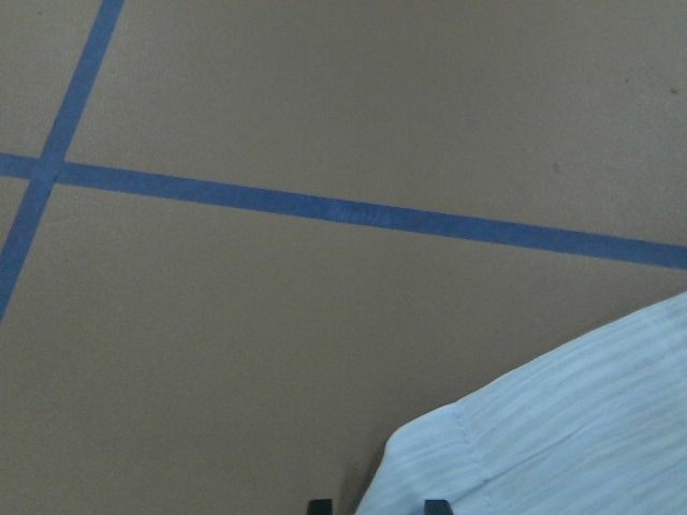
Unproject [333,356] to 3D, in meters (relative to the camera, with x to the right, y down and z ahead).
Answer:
(-0.004, 0.035, 0.179)

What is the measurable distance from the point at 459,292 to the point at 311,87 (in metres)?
0.110

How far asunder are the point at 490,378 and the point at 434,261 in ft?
0.155

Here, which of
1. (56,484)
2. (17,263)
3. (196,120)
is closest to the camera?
(56,484)

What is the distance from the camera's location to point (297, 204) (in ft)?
0.653

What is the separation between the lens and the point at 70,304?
7.25 inches

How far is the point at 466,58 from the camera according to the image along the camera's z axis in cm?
22.6

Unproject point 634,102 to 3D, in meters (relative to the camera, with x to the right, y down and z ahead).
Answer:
(0.128, -0.070, 0.219)

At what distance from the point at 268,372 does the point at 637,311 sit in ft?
0.451

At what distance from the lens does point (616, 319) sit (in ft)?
0.609

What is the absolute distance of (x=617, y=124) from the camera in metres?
0.215

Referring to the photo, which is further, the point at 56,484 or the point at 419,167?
the point at 419,167

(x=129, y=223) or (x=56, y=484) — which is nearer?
(x=56, y=484)

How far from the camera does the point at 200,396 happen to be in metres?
0.174

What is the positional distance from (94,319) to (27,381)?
30 mm

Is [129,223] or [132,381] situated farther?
[129,223]

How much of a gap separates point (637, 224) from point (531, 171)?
4.6 centimetres

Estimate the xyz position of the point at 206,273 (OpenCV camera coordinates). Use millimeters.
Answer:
(-52, 5, 189)

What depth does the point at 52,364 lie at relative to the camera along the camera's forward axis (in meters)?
0.177

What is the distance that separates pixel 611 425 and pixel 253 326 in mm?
129

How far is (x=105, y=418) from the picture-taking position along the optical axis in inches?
6.71

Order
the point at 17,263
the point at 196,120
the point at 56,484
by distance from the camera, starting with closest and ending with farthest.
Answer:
the point at 56,484 < the point at 17,263 < the point at 196,120

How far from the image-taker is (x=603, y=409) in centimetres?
17.3
